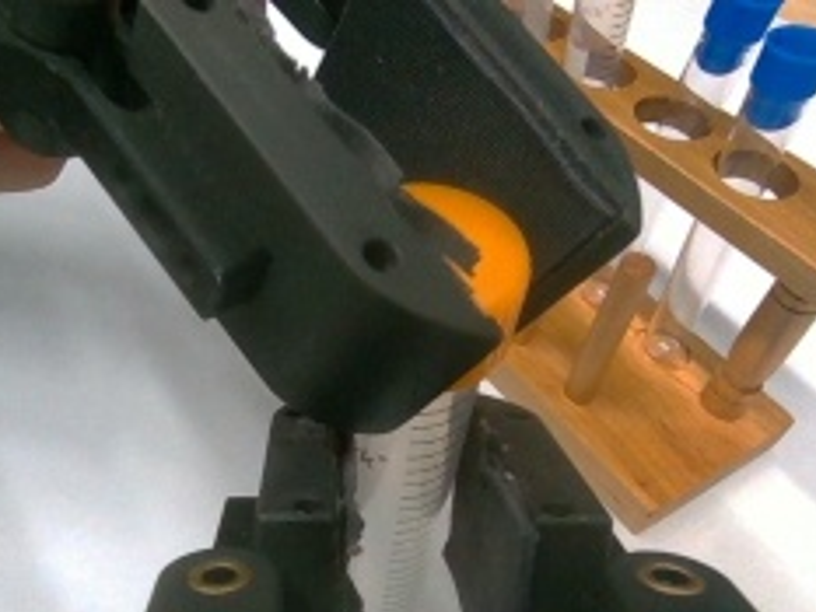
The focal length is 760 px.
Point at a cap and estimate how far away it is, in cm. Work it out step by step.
Location: (803, 47)
Edge pixels: (757, 62), (814, 90)
Size in the image = sqrt((814 - 757)**2 + (90 - 62)**2) = 64 px
Real size ~ 1.4 cm
Depth = focal length * real size / size in the image = 760 * 1.4 / 64 = 16.6 cm
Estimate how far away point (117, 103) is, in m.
0.070
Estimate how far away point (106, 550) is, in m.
0.224
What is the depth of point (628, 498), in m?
0.229
